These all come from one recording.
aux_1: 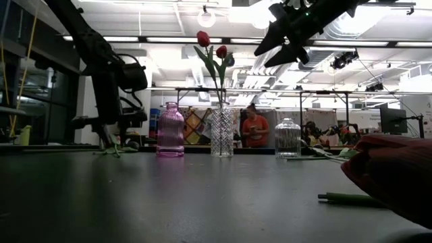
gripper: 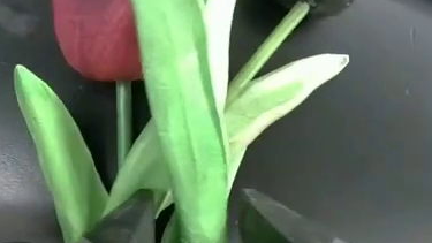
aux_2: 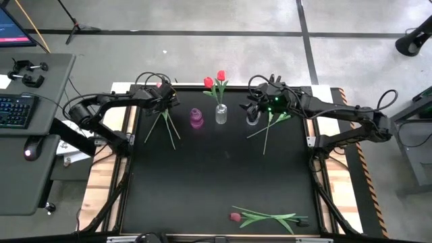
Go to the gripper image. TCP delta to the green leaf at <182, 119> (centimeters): 0.6 left, 3.0 up, 1.1 back
